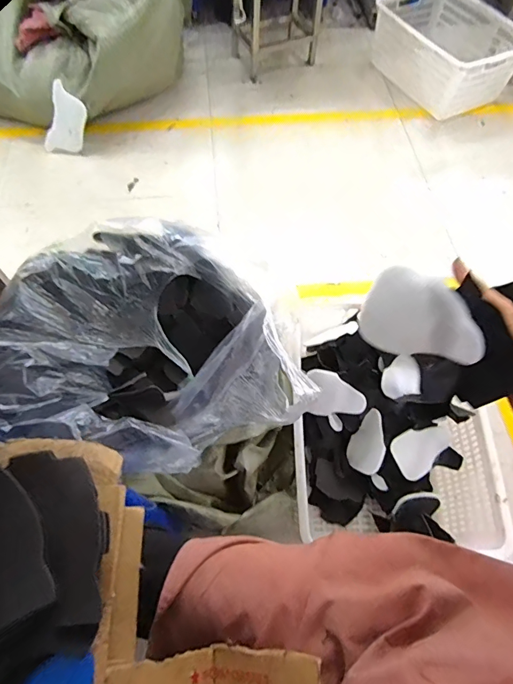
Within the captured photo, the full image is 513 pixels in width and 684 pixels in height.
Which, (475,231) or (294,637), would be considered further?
(475,231)

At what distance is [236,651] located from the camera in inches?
15.63

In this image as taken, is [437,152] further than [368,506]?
Yes

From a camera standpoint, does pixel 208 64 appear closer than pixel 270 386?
No

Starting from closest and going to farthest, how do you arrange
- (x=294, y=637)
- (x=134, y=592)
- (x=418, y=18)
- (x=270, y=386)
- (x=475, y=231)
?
(x=134, y=592), (x=294, y=637), (x=270, y=386), (x=475, y=231), (x=418, y=18)

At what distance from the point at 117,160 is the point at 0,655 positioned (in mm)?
1589

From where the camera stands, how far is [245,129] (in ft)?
5.225

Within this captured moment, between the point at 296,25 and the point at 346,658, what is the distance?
2.203m

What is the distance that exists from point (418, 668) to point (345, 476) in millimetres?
658

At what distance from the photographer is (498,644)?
0.356 m

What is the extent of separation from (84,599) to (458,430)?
33.42 inches

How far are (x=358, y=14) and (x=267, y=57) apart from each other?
623 millimetres

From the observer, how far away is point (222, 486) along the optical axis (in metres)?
0.853

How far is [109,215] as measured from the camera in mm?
1421

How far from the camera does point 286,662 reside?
0.351 metres

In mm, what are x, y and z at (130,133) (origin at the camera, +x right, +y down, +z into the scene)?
(-492, -810, 1628)

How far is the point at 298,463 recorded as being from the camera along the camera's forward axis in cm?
83.4

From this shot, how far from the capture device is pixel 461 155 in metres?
1.505

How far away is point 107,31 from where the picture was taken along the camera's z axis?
4.405ft

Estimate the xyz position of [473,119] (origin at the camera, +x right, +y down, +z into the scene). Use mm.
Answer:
(857, -880, 1654)

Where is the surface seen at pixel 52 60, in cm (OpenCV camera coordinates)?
(-73.2, -100.9, 149.7)

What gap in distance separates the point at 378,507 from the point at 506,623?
0.626 m

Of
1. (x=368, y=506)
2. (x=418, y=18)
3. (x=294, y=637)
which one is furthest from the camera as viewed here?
(x=418, y=18)
